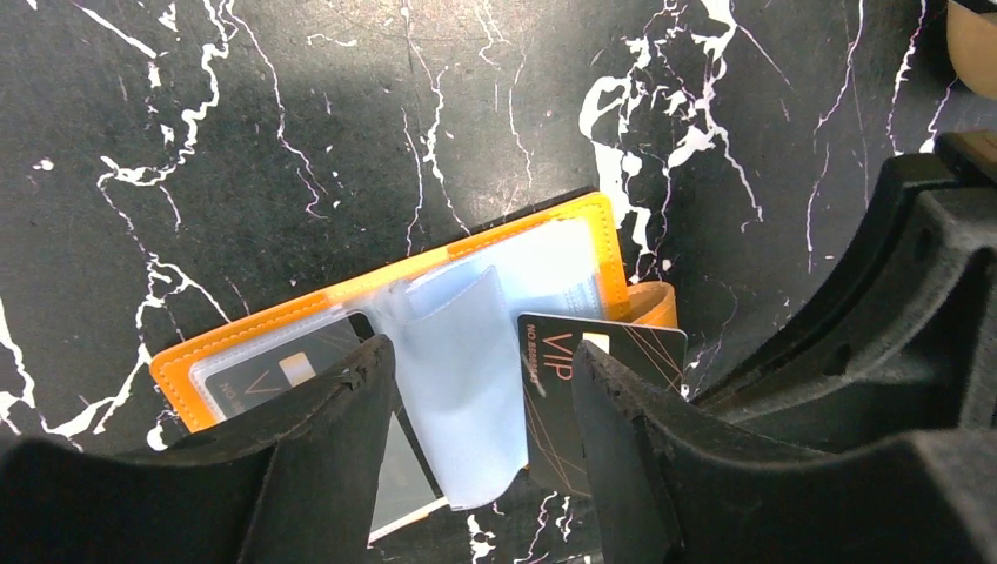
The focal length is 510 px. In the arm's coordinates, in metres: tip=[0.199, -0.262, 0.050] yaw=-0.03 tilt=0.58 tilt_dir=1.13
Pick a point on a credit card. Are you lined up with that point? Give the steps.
Credit card: at (646, 347)
Spot straight below the gripper: (462, 314)
Gap right in the picture ≈ 0.053 m
Gap up in the picture ≈ -0.004 m
Picture right, in the arm's axes = (cos(yaw), sin(yaw)) = (cos(-0.03), sin(-0.03)) = (1.000, -0.030)
Picture up, in the arm's axes = (-sin(yaw), cos(yaw)) = (0.030, 1.000)
Move = gap right × picture right + gap up × picture up = 0.053 × (1.000, -0.030) + (-0.004) × (0.030, 1.000) = (0.053, -0.006) m
Goal = tip + move = (0.199, -0.262) + (0.053, -0.006) = (0.252, -0.268) m
Distance to move = √(0.053² + (-0.006)²) = 0.053 m
Lined up (within 0.02 m)? 0.053 ≥ 0.02, so no
